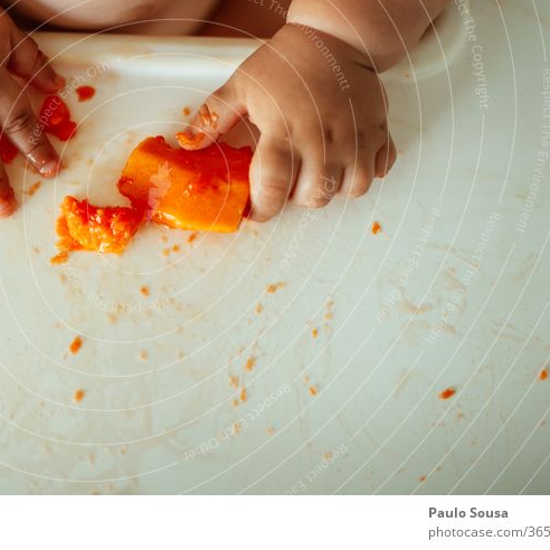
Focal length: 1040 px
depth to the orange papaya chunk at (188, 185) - 42.1 centimeters
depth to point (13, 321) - 41.9 centimeters
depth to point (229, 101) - 42.5 centimeters
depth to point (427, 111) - 44.3 centimeters
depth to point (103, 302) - 42.0 centimeters
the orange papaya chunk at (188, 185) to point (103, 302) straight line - 5.9 centimeters
